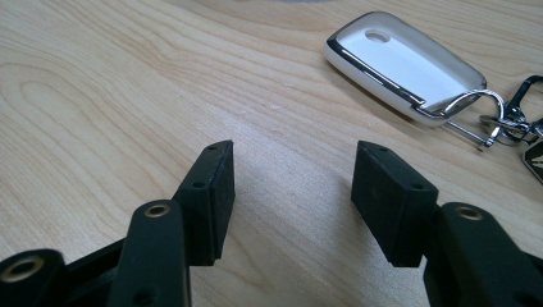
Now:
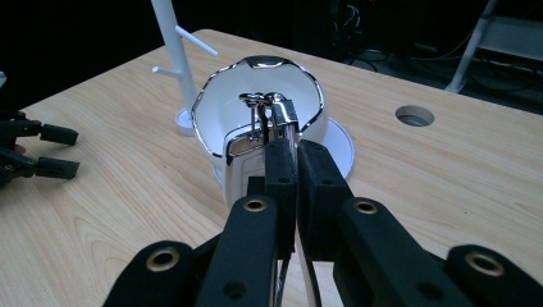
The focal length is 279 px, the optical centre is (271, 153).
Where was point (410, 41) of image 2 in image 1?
out of view
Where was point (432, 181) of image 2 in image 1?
out of view
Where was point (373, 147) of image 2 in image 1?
out of view
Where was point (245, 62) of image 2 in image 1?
out of view
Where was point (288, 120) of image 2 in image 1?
moved
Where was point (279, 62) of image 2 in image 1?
out of view
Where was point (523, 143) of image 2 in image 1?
out of view
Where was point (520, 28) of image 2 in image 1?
out of view
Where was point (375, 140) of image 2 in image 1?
out of view
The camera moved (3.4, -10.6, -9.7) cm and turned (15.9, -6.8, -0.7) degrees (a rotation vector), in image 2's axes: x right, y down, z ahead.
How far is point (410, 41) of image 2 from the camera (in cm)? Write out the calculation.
In image 1: out of view, so can't triangulate
Depth: about 137.4 cm
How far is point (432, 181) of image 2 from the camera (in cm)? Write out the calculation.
In image 1: out of view, so can't triangulate
Depth: about 29.9 cm
